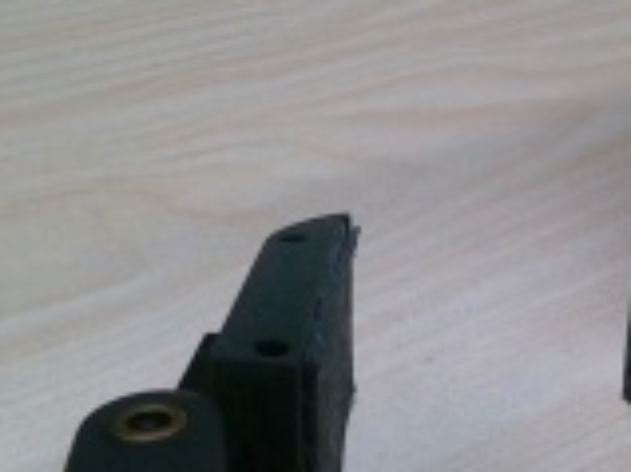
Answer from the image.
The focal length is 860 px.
> How far does the camera sit from point 212,299?
Roughly 18.4 cm.
> Could you figure out which of point 363,160 and point 267,462 is farther away?
Point 363,160.
> whats closer to the camera point 45,168 or point 319,410
Point 319,410.
> Quick sanity check: point 1,212 more than 10 cm out from the camera? Yes or no?
Yes.
